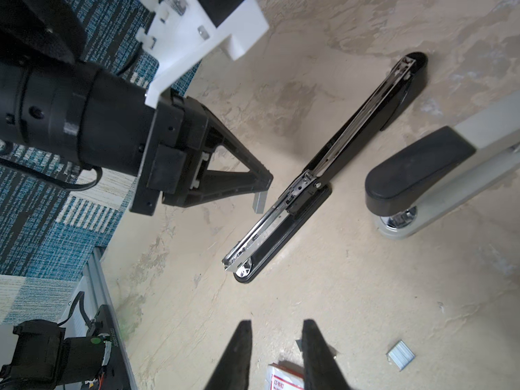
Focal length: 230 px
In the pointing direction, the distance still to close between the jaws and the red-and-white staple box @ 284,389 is 5 cm.
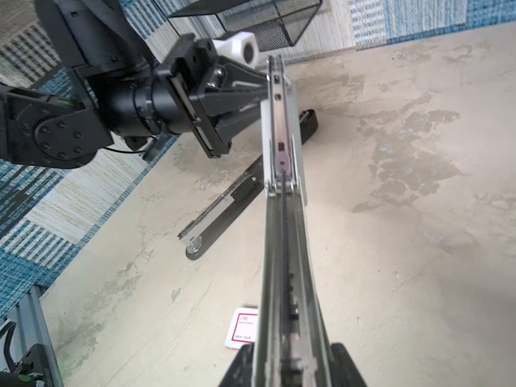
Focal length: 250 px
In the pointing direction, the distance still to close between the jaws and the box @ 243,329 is 12 cm.
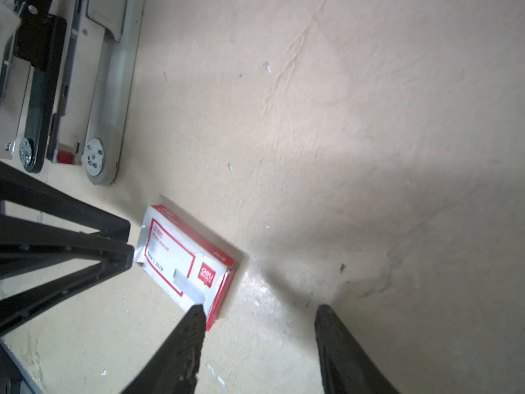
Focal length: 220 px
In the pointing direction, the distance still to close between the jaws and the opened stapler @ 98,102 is 12 cm.
